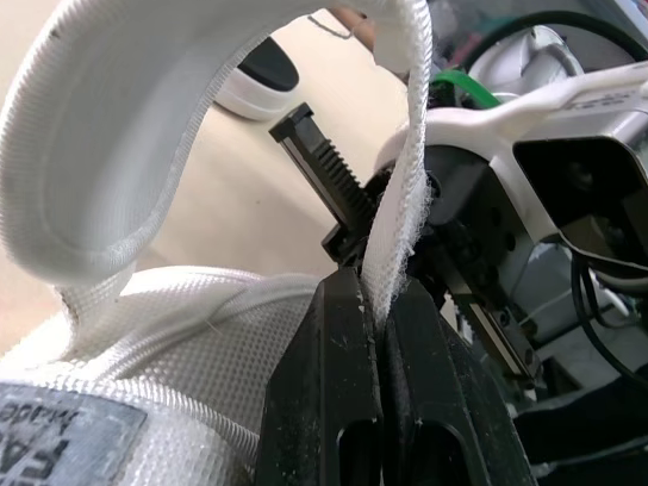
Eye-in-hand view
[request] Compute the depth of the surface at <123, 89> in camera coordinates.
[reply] 2.5 inches.
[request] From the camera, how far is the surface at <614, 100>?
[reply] 4.4 inches.
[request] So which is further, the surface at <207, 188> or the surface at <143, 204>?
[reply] The surface at <207, 188>.
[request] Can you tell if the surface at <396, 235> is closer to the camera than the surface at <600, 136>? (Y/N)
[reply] Y.
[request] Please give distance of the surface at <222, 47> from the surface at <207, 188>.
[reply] 5.9 inches.
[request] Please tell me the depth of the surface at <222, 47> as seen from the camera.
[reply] 2.8 inches.
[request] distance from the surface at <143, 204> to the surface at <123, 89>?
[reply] 1.1 inches.
